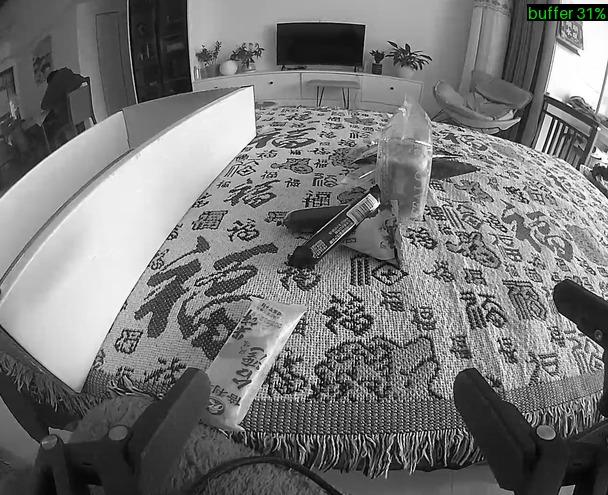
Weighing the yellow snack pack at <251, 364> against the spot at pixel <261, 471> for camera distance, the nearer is the spot at pixel <261, 471>.
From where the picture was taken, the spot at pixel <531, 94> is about 1614 mm away.
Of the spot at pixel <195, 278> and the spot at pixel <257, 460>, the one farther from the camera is the spot at pixel <195, 278>.
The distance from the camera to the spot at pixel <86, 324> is 169 mm.
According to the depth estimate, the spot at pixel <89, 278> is 175 mm from the camera.
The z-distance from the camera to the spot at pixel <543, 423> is 124 mm.
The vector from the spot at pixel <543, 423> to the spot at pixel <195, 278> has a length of 308 mm.
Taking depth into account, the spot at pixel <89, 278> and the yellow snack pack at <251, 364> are 143 mm apart.
